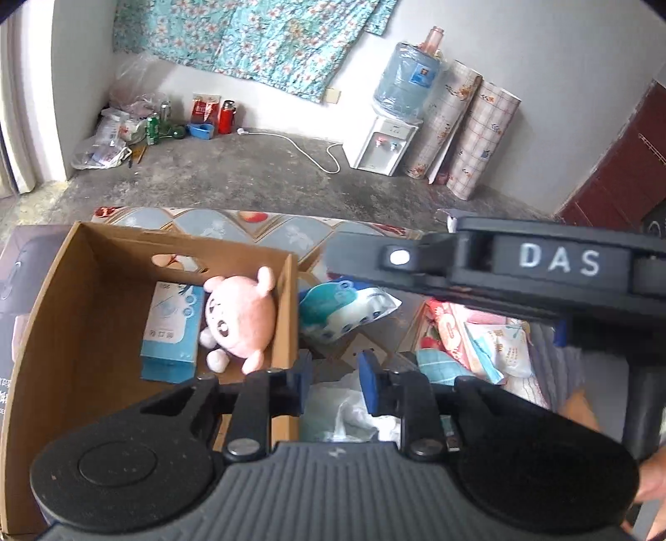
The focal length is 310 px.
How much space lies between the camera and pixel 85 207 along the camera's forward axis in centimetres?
94.7

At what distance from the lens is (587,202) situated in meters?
2.01

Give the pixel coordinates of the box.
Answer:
(62, 300)

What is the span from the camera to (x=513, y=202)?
2.17 meters

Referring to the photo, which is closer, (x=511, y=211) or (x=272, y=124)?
(x=272, y=124)

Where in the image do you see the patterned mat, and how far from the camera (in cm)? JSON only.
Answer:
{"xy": [287, 237], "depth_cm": 51.8}

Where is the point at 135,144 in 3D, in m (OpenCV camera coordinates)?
(-1.033, -0.716, 1.225)

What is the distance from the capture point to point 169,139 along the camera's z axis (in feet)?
4.45

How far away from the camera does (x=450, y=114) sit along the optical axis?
4.682 ft

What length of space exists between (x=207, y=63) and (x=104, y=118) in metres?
0.62

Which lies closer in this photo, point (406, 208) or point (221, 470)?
point (221, 470)

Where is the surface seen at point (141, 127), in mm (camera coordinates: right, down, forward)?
(-996, -799, 1207)

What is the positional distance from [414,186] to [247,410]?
182.2cm

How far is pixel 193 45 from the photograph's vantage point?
1.11m

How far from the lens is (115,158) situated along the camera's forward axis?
3.676 ft

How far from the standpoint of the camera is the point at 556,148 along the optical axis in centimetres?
178.5

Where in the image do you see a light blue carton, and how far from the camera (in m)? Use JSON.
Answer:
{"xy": [170, 333], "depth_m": 0.326}

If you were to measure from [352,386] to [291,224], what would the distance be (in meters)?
0.32

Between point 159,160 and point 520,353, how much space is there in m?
1.58

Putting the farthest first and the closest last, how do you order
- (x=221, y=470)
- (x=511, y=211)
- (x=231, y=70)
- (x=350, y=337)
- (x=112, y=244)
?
1. (x=511, y=211)
2. (x=231, y=70)
3. (x=350, y=337)
4. (x=112, y=244)
5. (x=221, y=470)
